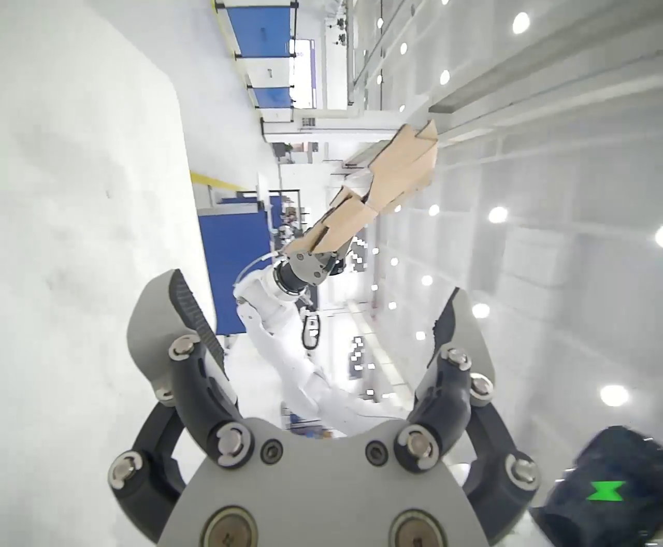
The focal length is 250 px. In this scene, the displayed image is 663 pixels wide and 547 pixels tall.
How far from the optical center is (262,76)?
435.4 centimetres

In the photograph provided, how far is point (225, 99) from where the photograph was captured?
133.45 inches

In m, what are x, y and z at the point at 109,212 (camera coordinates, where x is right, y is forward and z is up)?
(-0.279, 0.310, 0.088)

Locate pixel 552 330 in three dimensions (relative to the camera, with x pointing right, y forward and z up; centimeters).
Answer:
(376.4, 386.3, -82.8)

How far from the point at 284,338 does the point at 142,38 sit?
2.32m

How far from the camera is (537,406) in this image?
4030 millimetres

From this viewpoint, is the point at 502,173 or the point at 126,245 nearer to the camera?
the point at 126,245

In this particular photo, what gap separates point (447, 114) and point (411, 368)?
21.058ft

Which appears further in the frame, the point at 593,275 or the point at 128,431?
the point at 593,275

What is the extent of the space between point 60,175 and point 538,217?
547.3 centimetres

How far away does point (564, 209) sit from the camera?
3.63 metres

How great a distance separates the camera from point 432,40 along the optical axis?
14.942 feet

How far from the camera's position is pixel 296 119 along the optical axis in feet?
18.89

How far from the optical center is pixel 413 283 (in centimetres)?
676.5

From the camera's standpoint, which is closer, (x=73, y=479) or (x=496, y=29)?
(x=73, y=479)

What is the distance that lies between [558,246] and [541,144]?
1.70 metres

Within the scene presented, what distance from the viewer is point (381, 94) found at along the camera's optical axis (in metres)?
6.16

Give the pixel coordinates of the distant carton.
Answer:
(383, 192)
